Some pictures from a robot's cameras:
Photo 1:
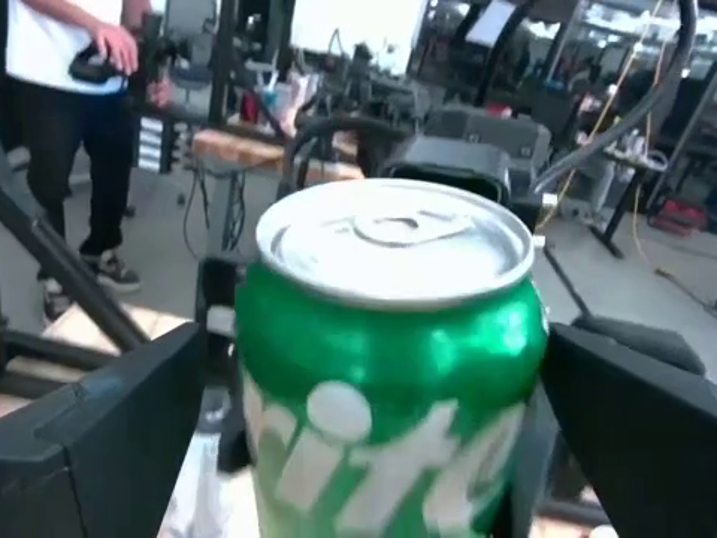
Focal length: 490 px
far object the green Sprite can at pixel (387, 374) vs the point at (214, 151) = point at (214, 151)
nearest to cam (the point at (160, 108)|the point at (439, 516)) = point at (439, 516)
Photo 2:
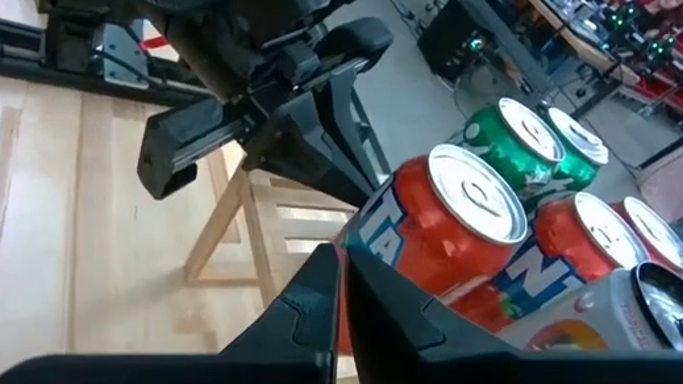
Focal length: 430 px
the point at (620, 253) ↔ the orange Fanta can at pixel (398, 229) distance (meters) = 0.13
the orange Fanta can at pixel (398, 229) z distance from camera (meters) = 0.19
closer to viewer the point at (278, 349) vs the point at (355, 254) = point at (278, 349)
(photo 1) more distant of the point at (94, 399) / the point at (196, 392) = point at (196, 392)
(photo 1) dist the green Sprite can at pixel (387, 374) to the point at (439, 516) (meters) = 0.04
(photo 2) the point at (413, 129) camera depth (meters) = 2.67
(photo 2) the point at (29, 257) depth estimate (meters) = 0.34
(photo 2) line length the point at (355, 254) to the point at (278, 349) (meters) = 0.04
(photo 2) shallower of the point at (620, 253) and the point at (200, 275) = point at (620, 253)
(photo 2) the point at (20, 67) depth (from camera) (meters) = 0.43
